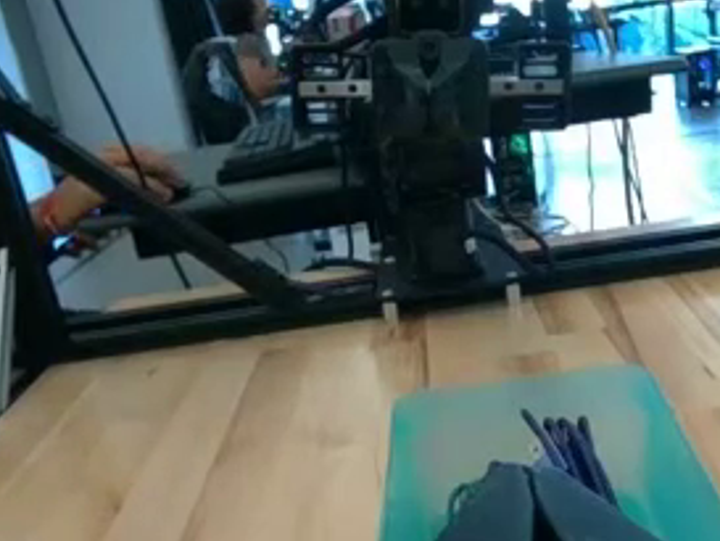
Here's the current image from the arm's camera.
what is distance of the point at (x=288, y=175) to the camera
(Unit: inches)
44.3in
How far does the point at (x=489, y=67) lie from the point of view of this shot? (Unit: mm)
572mm
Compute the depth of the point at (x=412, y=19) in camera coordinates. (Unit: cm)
59.0cm
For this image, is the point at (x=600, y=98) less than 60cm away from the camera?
no
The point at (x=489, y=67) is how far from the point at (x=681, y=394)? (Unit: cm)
24.7cm
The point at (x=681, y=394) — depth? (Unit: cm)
50.4cm
